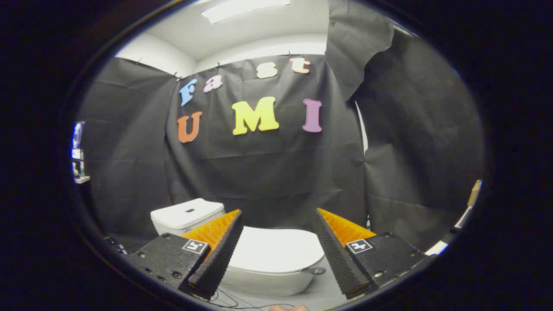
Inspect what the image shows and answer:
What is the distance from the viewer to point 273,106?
1.090 m

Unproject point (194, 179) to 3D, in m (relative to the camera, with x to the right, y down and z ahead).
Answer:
(-0.852, 0.244, 1.171)

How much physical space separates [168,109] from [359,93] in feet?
6.151

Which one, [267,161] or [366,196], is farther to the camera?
[267,161]

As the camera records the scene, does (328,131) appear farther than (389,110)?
Yes

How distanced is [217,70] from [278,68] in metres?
0.697

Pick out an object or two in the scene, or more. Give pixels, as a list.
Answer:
- toilet lid (277,252)

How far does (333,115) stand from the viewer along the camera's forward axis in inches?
39.93

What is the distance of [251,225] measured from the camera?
3.840 feet

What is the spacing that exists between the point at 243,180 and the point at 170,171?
2.891ft

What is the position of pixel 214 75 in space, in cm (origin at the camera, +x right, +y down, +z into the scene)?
(-72.5, -104.4, 114.5)

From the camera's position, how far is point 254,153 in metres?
1.128

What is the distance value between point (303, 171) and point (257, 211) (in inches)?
22.91

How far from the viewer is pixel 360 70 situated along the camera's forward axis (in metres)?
0.569

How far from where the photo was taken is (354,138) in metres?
0.911

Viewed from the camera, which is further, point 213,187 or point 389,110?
point 213,187

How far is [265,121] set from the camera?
1.102 m

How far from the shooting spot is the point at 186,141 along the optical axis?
1173 millimetres
